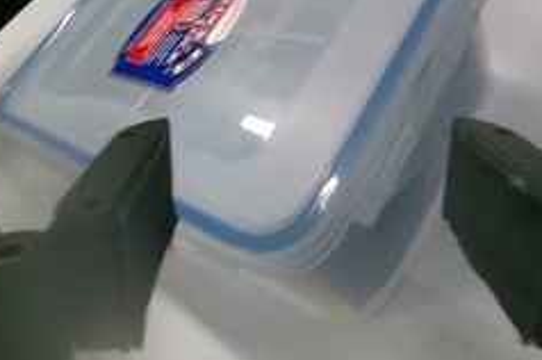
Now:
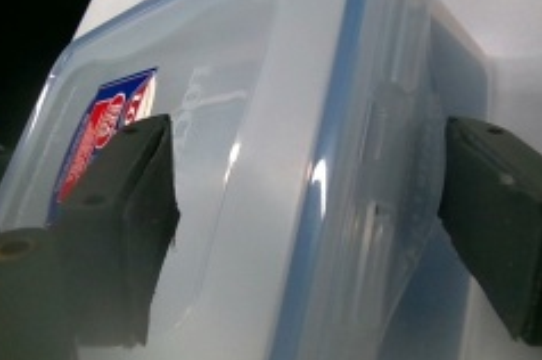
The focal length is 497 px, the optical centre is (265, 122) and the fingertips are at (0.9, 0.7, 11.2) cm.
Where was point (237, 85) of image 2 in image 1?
[317, 31]
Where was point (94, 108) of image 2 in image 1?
out of view
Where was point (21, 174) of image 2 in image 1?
[77, 34]
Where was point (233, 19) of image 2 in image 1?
out of view
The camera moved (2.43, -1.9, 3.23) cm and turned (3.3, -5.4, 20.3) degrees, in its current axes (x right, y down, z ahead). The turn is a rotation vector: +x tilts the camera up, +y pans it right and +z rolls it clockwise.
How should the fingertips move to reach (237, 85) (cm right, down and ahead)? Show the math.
In image 1: (317, 31)
Lens distortion: small
With the camera's turn undone = (317, 31) rotated by (-3.3, 5.4, -20.3) degrees = (333, 38)
Shift in x = 333 - 237 = 96 px
Pixels from centre = 333 - 265 = 68 px
Depth = (focal length · move right - pixels from centre · move ahead) / shift = (497 · 2.43 - 68 · 3.23) / 96 = (1207.71 - 219.64) / 96 = 988.07 / 96 = 10.3 cm
Right of the camera = (x - centre x) · depth / focal length = (237 - 265) · 10.3 / 497 = -0.6 cm
Down from the camera = (y - centre y) · depth / focal length = (85 - 122) · 10.3 / 497 = -0.8 cm
Offset = (right, down, depth) - fingertips = (-0.6, -0.8, 10.3) - (0.9, 0.7, 11.2) = (-1.5, -1.5, -0.9) cm
Would the fingertips close on that exact spot? maybe
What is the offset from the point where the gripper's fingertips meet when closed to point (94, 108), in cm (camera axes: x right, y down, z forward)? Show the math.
In image 1: out of view, so can't triangulate
Depth ≈ 17.0 cm
Right of the camera = (x - centre x) · depth / focal length = (94 - 265) · 17.0 / 497 = -5.8 cm
Down from the camera = (y - centre y) · depth / focal length = (108 - 122) · 17.0 / 497 = -0.5 cm
Offset = (right, down, depth) - fingertips = (-5.8, -0.5, 17.0) - (0.9, 0.7, 11.2) = (-6.7, -1.2, 5.8) cm
Would the fingertips close on that exact spot? no
